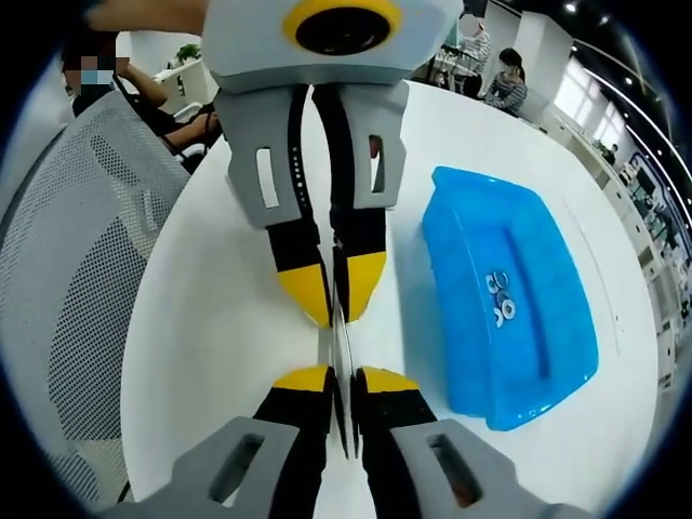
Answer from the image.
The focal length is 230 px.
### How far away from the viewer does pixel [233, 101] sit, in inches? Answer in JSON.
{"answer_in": 2.6}

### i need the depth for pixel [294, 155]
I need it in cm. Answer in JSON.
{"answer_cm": 8.8}

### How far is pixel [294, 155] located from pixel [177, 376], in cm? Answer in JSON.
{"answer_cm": 15.0}

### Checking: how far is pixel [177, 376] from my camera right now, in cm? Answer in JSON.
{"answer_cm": 10.5}

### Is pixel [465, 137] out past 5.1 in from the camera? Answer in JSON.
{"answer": true}

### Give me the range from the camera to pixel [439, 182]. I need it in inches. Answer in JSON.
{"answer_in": 5.5}

